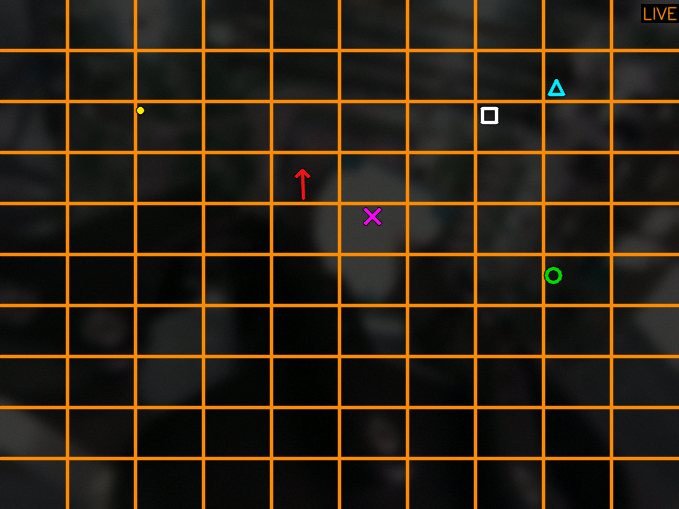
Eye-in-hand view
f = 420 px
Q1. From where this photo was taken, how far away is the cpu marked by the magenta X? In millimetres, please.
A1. Depth: 142 millimetres.

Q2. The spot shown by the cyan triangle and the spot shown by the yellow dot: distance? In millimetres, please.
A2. The distance is about 189 millimetres.

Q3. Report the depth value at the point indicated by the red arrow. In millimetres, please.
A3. The depth is 209 millimetres.

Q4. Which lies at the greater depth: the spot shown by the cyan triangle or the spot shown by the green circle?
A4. the spot shown by the green circle

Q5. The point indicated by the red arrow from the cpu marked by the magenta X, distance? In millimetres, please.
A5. 78 millimetres or so.

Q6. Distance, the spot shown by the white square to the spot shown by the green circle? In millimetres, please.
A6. Approximately 113 millimetres.

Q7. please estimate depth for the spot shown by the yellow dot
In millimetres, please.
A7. 196 millimetres.

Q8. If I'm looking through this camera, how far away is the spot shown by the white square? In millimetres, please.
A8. I'd say 199 millimetres.

